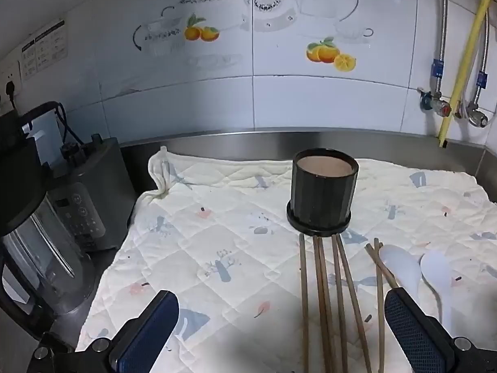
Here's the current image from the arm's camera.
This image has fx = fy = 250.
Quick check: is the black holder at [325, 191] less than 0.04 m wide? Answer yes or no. No
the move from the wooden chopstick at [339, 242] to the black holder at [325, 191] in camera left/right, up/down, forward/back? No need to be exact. Left by 0.03 m, up by 0.08 m and back by 0.04 m
